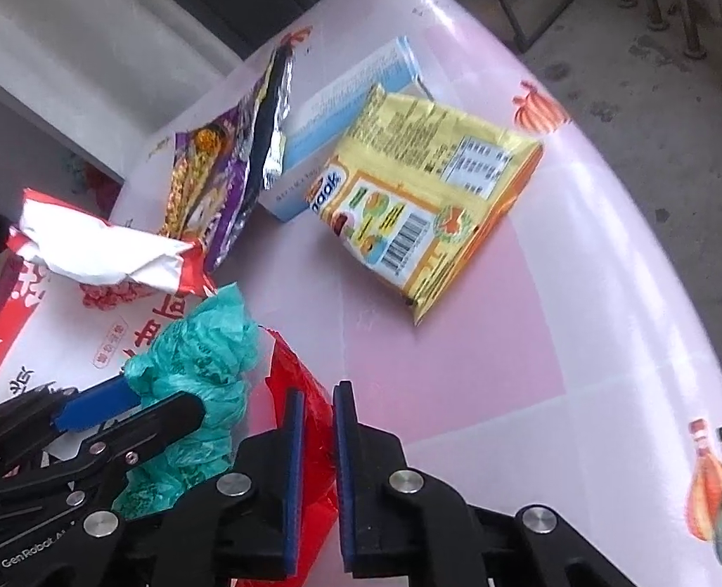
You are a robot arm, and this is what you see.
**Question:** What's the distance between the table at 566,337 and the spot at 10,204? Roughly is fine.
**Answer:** approximately 274 cm

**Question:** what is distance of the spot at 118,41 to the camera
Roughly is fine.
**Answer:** approximately 67 cm

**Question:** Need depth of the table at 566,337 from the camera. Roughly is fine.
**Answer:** approximately 15 cm

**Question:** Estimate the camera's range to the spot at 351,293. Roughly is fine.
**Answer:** approximately 22 cm

